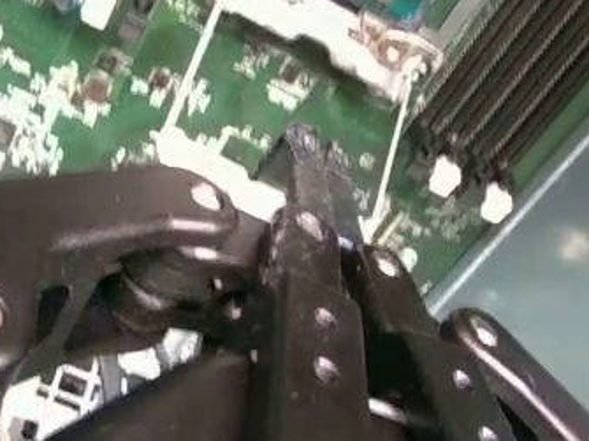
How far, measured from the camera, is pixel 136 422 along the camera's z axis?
69mm

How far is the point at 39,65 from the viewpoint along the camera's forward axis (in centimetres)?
21.1

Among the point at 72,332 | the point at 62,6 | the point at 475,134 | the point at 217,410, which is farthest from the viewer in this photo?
the point at 475,134

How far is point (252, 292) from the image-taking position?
107mm

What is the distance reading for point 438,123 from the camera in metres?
0.22

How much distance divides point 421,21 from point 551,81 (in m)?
0.05

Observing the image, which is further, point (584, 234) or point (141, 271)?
point (584, 234)

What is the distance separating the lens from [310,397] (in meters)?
0.08

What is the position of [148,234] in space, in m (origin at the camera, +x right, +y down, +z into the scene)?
(-0.021, 0.002, 0.099)

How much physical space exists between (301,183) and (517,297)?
0.365 feet

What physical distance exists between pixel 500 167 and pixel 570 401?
0.425ft

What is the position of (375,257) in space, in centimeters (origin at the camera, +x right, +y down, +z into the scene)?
(1.5, 0.7, 12.9)

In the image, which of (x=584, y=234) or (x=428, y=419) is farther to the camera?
(x=584, y=234)

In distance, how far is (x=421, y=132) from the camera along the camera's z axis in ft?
0.73

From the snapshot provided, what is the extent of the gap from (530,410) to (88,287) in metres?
0.07

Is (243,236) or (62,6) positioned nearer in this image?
(243,236)

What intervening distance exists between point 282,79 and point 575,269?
0.10m

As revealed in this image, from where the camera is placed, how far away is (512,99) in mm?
219

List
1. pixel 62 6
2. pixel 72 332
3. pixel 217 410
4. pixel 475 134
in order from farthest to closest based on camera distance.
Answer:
pixel 475 134 → pixel 62 6 → pixel 72 332 → pixel 217 410

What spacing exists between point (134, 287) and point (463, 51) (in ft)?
0.47

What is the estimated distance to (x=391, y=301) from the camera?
0.380 ft

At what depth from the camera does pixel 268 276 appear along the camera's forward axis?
0.10 m

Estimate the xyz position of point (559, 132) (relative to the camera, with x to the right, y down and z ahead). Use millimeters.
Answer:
(85, -28, 229)
